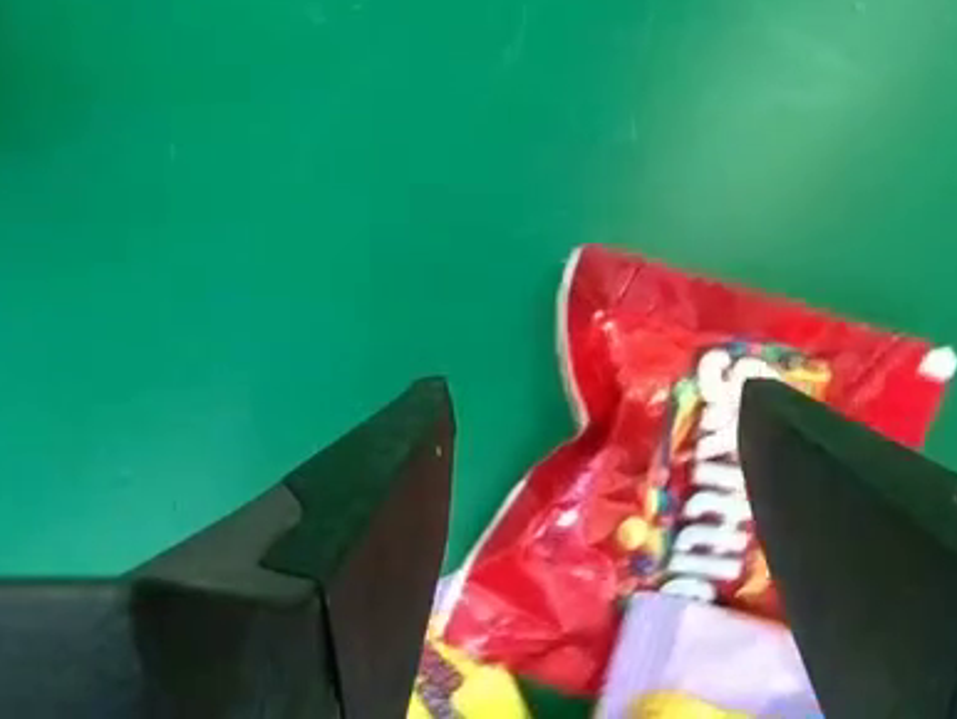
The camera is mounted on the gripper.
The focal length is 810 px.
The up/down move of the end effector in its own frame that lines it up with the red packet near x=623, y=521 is 3 centimetres down.
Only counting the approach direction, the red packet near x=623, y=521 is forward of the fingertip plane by 2 centimetres.
